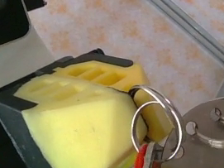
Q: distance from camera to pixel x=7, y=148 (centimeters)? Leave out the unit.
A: 16.0
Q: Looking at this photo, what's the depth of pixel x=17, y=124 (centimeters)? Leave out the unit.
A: 12.5
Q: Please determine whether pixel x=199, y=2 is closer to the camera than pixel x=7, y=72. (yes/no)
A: no
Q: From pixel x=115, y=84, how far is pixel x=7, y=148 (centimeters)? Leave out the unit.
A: 6.9
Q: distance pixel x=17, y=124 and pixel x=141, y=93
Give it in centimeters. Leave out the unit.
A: 4.9
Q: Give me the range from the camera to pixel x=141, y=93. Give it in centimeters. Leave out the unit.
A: 10.6
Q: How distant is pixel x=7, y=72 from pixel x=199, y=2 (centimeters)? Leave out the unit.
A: 72.2
